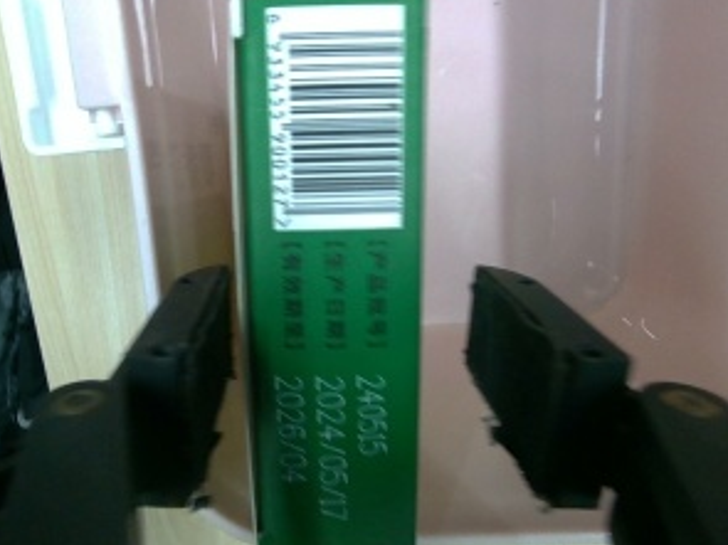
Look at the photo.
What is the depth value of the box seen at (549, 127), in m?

Roughly 0.216 m.

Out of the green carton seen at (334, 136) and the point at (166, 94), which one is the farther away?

The point at (166, 94) is further away.

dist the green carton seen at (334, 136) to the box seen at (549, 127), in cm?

Straight line: 16.9 cm.

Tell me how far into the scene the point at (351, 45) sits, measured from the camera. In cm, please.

It's roughly 6.7 cm from the lens.

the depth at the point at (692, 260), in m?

Roughly 0.205 m from the viewpoint.

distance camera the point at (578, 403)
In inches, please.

Close to 2.9 in.

